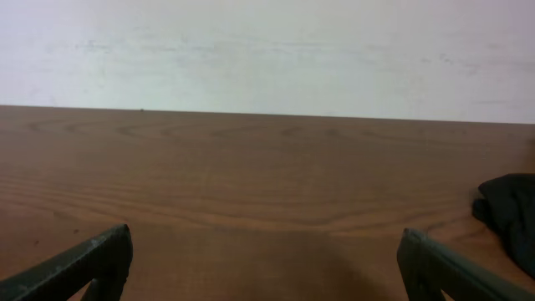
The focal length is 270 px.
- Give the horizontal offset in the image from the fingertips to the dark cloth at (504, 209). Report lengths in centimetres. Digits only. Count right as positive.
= 27.9
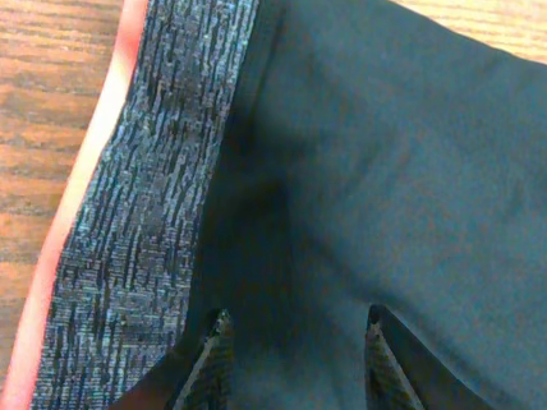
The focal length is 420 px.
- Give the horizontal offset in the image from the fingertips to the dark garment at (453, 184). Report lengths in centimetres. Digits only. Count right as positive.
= 7.2
